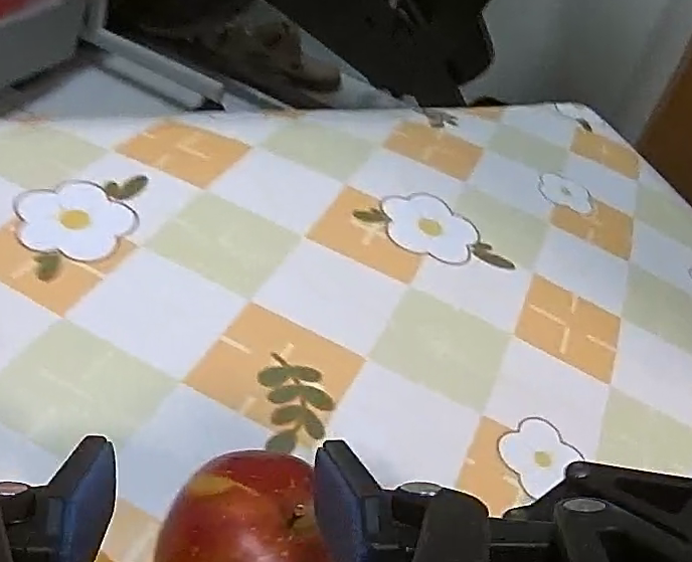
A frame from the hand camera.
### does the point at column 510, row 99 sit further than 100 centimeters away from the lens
yes

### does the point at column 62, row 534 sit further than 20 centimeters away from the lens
no

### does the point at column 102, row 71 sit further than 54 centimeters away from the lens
yes

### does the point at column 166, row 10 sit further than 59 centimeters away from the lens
yes

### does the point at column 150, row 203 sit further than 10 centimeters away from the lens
yes

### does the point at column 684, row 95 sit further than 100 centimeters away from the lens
no

